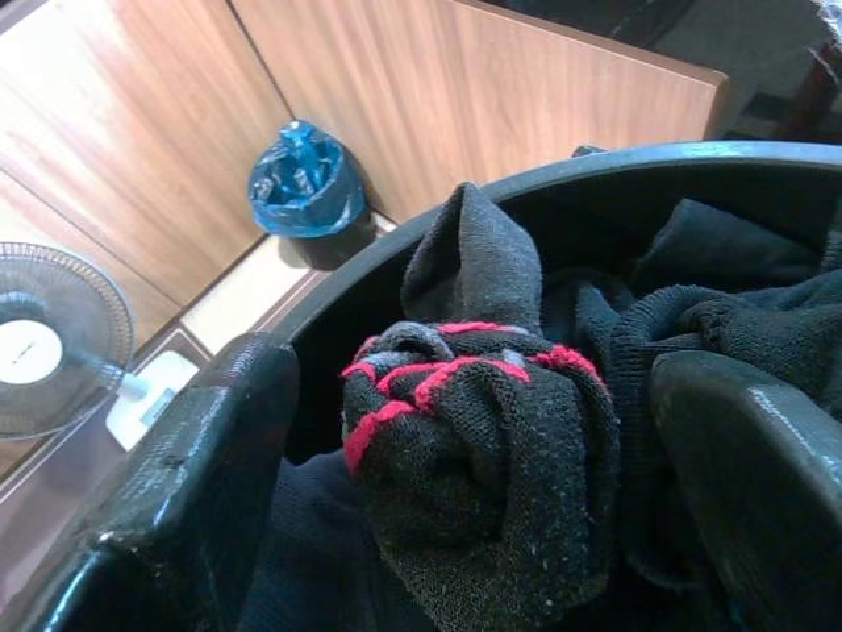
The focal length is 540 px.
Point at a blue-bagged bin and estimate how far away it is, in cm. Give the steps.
Position in the image: (305, 178)
Endpoints: (285, 236), (348, 156)
Size in the image = √((348 - 285)² + (236 - 156)²) = 102 px
Physical size ≈ 21.5 cm
Distance = focal length · physical size / size in the image = 540 · 21.5 / 102 = 113.8 cm
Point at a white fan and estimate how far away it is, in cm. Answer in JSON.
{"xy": [40, 348], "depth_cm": 82.2}
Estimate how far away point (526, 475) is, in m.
0.078
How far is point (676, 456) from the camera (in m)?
0.087
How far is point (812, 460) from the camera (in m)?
0.063
